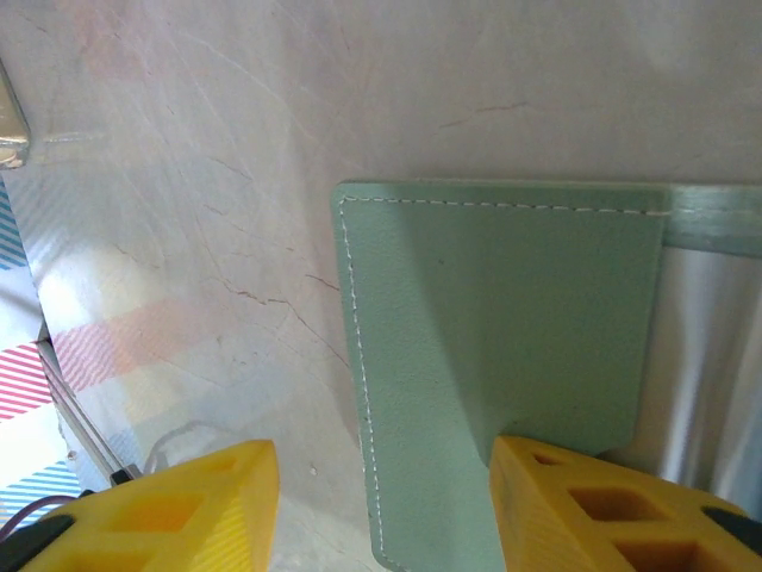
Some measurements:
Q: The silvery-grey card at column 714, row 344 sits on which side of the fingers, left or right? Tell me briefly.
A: Confirmed: right.
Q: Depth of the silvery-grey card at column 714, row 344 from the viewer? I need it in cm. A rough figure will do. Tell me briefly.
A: I'd estimate 7 cm.
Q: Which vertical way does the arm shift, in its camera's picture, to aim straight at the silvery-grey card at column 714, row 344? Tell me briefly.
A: I'd say up.
